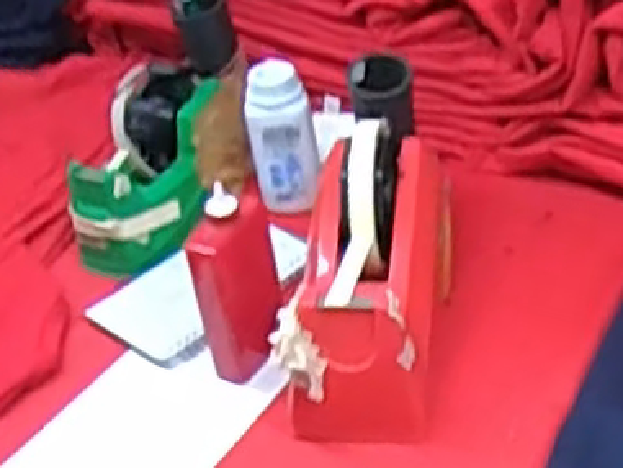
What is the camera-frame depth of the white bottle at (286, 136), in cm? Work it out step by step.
Edges: (267, 58), (293, 214)
Real span across the line of sight: about 10.8 cm
Apparent span = sqrt((293 - 267)^2 + (214 - 58)^2) = 158 px
Focal length: about 1130 px
Depth = focal length * real span / apparent span = 1130 * 10.8 / 158 = 77.2 cm
